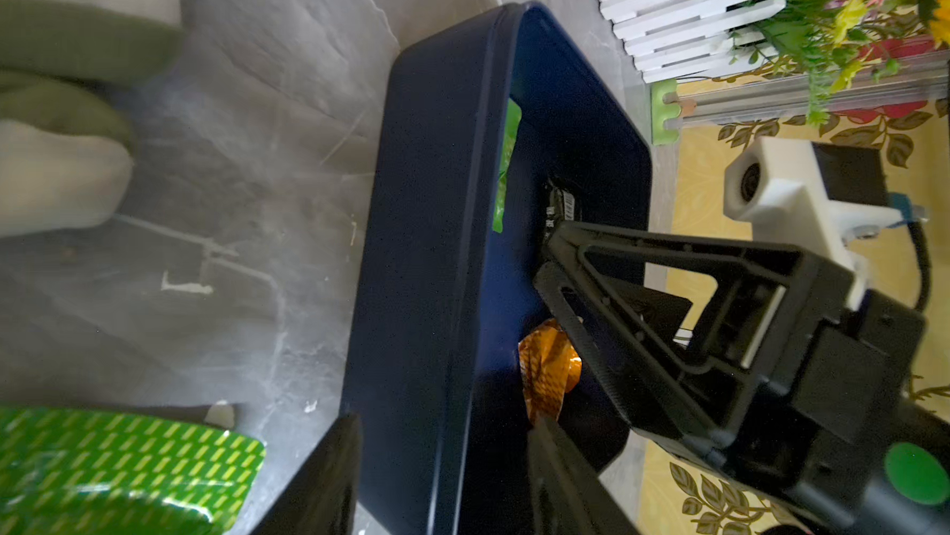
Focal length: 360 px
- the green packet near 49,486 offset left or right: left by 8.9 cm
